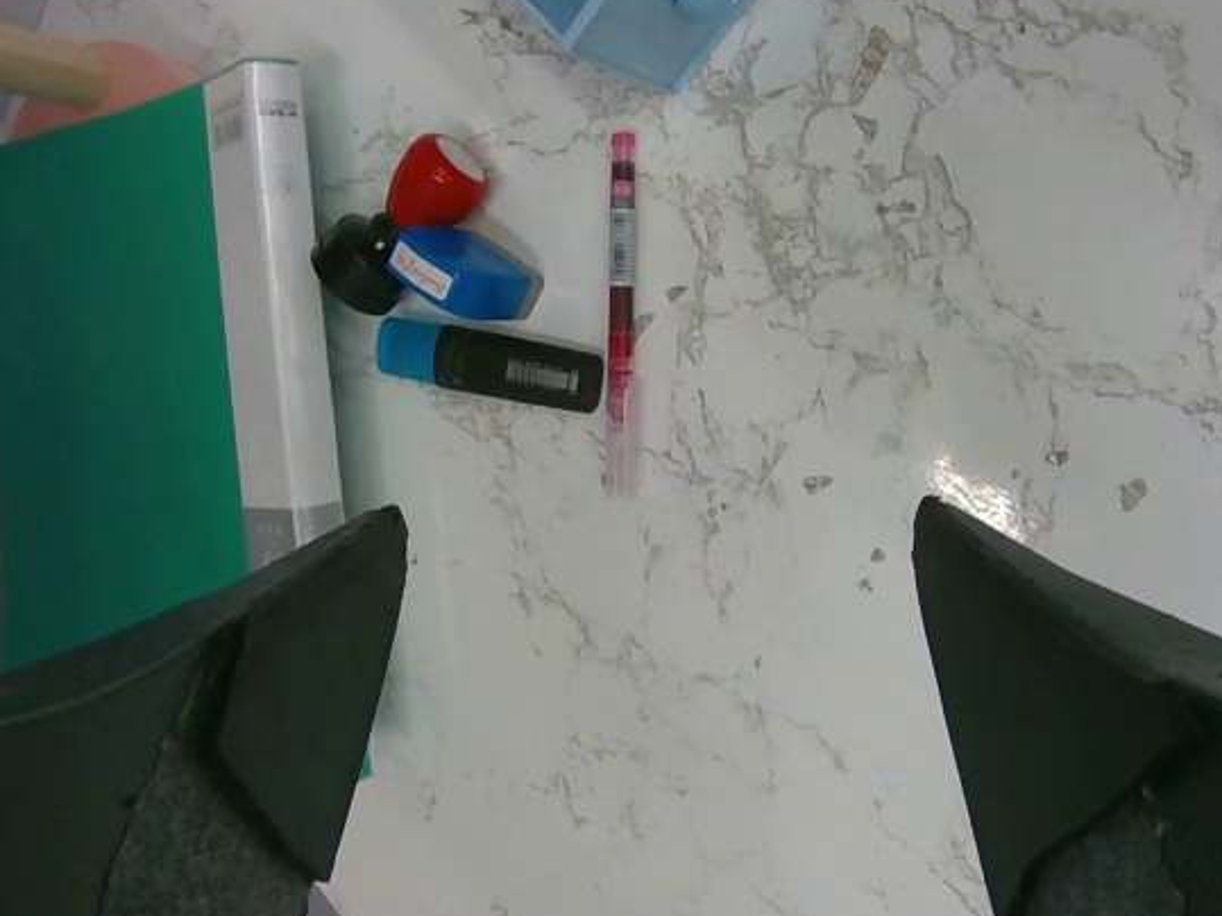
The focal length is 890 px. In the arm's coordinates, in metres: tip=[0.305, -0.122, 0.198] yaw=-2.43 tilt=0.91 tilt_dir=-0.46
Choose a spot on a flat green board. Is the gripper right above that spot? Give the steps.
Flat green board: at (107, 361)
Where the gripper would land: (897, 429)
Gap right in the image ≈ -0.373 m
Gap up in the image ≈ 0.025 m
Image right, in the arm's axes = (cos(yaw), sin(yaw)) = (cos(-2.43), sin(-2.43)) = (-0.757, -0.653)
Image up, in the arm's axes = (-sin(yaw), cos(yaw)) = (0.653, -0.757)
Move = gap right · image right + gap up · image up = -0.373 · (-0.757, -0.653) + 0.025 · (0.653, -0.757) = (0.299, 0.225) m
Target = tip + move = (0.305, -0.122) + (0.299, 0.225) = (0.604, 0.103) m
Length of the move = √(0.299² + 0.225²) = 0.374 m
Lined up (within 0.02 m)? 0.374 ≥ 0.02, so no
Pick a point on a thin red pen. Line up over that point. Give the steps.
Thin red pen: at (622, 304)
Where the gripper would land: (897, 429)
Gap right in the image ≈ -0.103 m
Gap up in the image ≈ 0.046 m
Image right, in the arm's axes = (cos(yaw), sin(yaw)) = (cos(-2.43), sin(-2.43)) = (-0.757, -0.653)
Image up, in the arm's axes = (-sin(yaw), cos(yaw)) = (0.653, -0.757)
Move = gap right · image right + gap up · image up = -0.103 · (-0.757, -0.653) + 0.046 · (0.653, -0.757) = (0.108, 0.032) m
Target = tip + move = (0.305, -0.122) + (0.108, 0.032) = (0.413, -0.090) m
Length of the move = √(0.108² + 0.032²) = 0.113 m
Lined up already (within 0.02 m)? 0.113 ≥ 0.02, so no
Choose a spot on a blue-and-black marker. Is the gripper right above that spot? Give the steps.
Blue-and-black marker: at (488, 361)
Where the gripper would land: (897, 429)
Gap right in the image ≈ -0.162 m
Gap up in the image ≈ 0.023 m
Image right, in the arm's axes = (cos(yaw), sin(yaw)) = (cos(-2.43), sin(-2.43)) = (-0.757, -0.653)
Image up, in the arm's axes = (-sin(yaw), cos(yaw)) = (0.653, -0.757)
Move = gap right · image right + gap up · image up = -0.162 · (-0.757, -0.653) + 0.023 · (0.653, -0.757) = (0.138, 0.088) m
Target = tip + move = (0.305, -0.122) + (0.138, 0.088) = (0.443, -0.034) m
Length of the move = √(0.138² + 0.088²) = 0.164 m
Lined up (within 0.02 m)? 0.164 ≥ 0.02, so no
